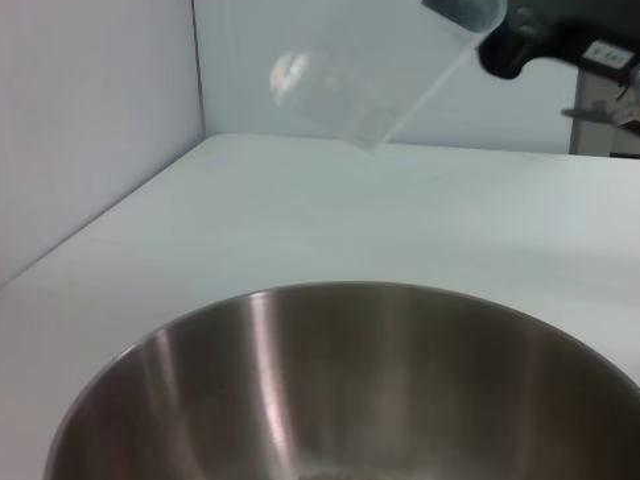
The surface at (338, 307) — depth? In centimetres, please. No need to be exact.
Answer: Around 40 cm
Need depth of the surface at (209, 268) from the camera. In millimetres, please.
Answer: Around 607 mm
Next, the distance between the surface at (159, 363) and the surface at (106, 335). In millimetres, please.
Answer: Around 177 mm
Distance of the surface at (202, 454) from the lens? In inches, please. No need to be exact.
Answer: Around 15 in
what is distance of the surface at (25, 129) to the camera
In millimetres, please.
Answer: Around 593 mm
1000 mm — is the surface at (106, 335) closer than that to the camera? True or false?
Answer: True
